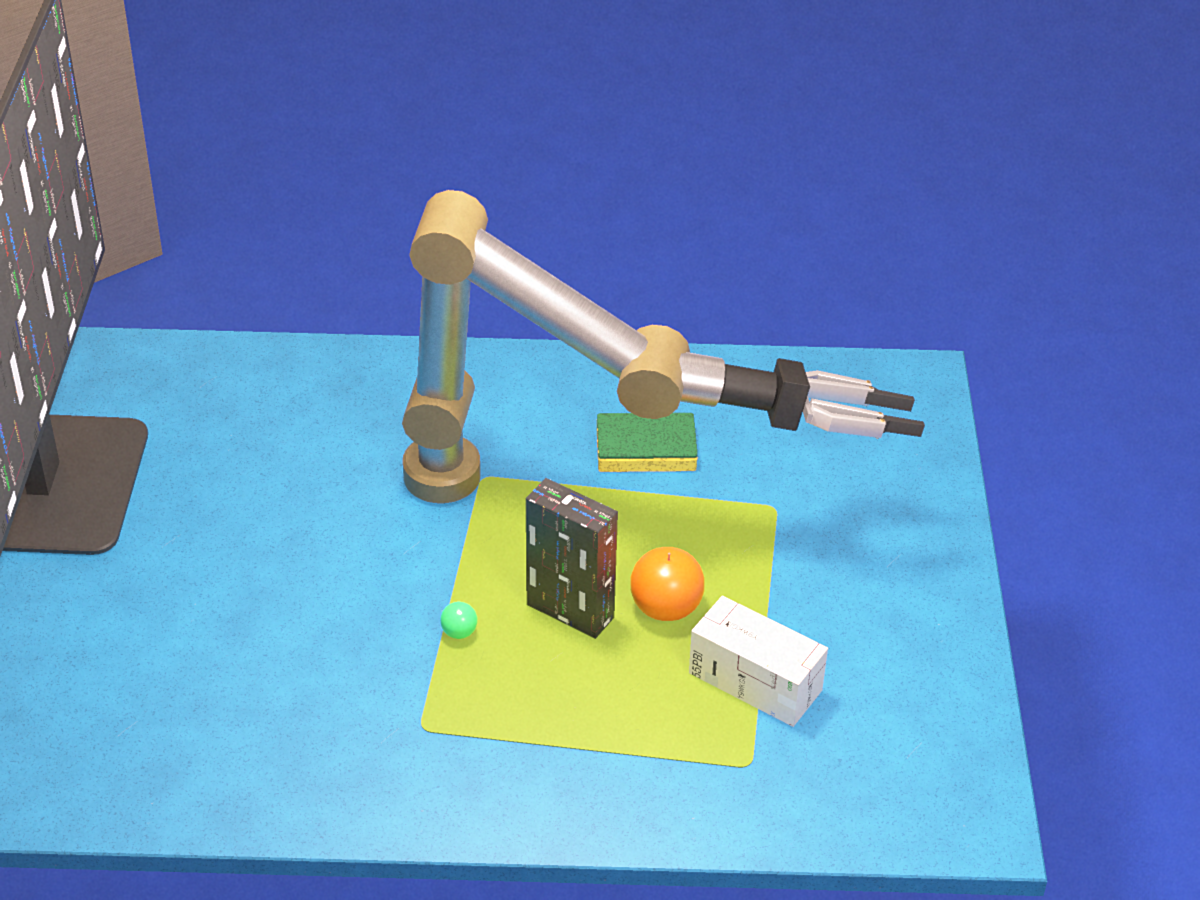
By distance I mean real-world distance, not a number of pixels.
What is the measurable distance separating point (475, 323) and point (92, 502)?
4.393ft

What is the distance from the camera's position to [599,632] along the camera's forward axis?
2313 millimetres

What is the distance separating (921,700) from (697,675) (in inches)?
9.31

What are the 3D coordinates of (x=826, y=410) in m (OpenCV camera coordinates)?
(0.238, -0.042, 2.264)

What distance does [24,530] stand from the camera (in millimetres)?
2405

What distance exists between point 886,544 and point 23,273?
0.99 m

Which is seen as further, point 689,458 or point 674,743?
point 689,458

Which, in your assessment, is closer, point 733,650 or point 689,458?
point 733,650

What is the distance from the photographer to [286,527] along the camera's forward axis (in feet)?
7.97

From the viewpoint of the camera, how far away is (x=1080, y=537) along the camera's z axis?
3346 millimetres

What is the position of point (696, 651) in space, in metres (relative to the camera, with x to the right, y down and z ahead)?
(0.101, 0.211, 2.249)

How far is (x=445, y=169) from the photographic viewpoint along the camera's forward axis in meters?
4.02

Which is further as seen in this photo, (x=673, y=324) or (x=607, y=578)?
(x=673, y=324)

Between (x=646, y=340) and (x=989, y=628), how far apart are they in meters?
0.49

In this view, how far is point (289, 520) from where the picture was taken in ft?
8.00

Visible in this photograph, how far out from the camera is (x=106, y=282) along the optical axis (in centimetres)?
376.2

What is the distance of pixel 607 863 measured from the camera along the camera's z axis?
2102mm
